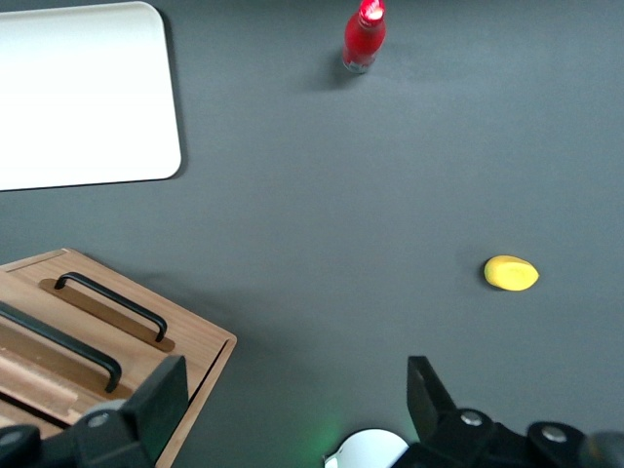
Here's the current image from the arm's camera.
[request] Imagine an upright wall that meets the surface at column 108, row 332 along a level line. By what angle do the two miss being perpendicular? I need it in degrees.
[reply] 79
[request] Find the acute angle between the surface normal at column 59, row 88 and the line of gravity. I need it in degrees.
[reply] 0
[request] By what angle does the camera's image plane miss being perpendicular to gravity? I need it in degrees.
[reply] 11
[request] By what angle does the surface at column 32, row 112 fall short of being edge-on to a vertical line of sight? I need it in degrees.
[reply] 89
